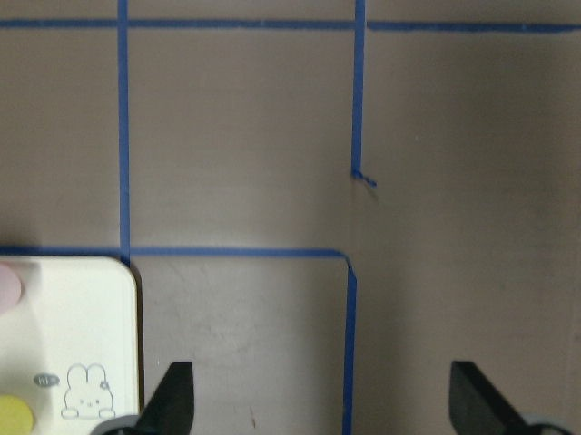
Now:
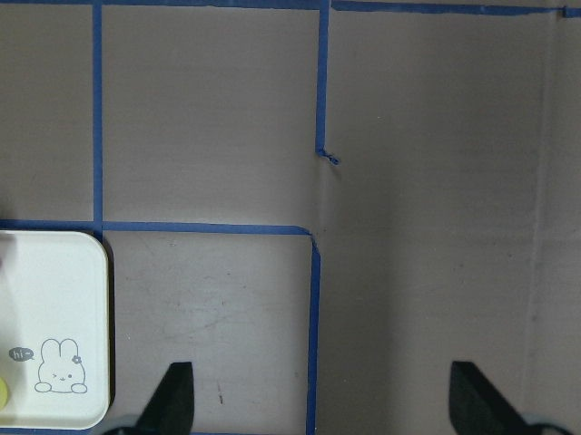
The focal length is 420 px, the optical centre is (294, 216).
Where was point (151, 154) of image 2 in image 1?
[180, 175]
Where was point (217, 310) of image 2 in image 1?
[249, 334]
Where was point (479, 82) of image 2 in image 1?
[521, 99]
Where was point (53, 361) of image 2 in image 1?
[79, 387]
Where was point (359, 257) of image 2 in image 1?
[395, 280]
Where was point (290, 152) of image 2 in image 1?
[325, 173]
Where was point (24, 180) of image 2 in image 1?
[48, 203]
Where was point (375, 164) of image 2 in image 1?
[412, 184]
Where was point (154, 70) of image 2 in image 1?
[183, 87]
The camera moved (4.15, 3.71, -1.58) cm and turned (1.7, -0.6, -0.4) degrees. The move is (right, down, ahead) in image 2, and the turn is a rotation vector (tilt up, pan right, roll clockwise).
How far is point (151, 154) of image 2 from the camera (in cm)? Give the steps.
In image 1: (180, 175)
Lens distortion: small
With the camera's turn undone = (180, 175) rotated by (-1.7, 0.6, 0.4) degrees = (185, 187)
Parallax in x = 185 − 151 = 34 px
Pixels from centre = 185 − 294 = -109 px
Depth = (focal length × move right − pixels from centre × move ahead) ÷ parallax = (420 × 4.15 − (-109) × (-1.58)) ÷ 34 = (1743 − 172.22) ÷ 34 = 1570.78 ÷ 34 = 46.2 cm
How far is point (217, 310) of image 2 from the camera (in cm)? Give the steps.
In image 1: (249, 334)
Lens distortion: small
With the camera's turn undone = (249, 334) rotated by (-1.7, 0.6, 0.4) degrees = (252, 347)
Parallax in y = 347 − 310 = 37 px
Pixels from centre = 347 − 216 = 131 px
Depth = (focal length × move down − pixels from centre × move ahead) ÷ parallax = (420 × 3.71 − 131 × (-1.58)) ÷ 37 = (1558.2 − (-206.98)) ÷ 37 = 1765.18 ÷ 37 = 47.7 cm
